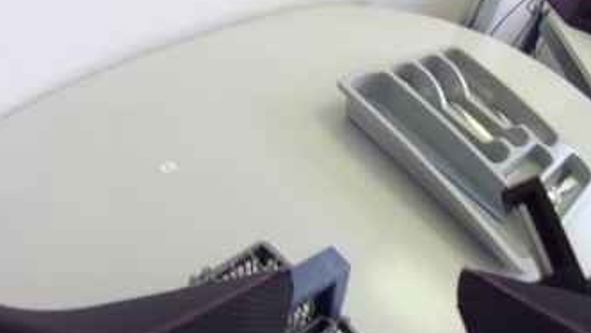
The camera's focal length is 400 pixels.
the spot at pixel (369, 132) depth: 56.1 cm
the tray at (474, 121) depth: 60.8 cm
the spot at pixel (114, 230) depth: 43.6 cm
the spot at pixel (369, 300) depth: 40.4 cm
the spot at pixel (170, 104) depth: 58.3 cm
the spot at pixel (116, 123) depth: 54.7 cm
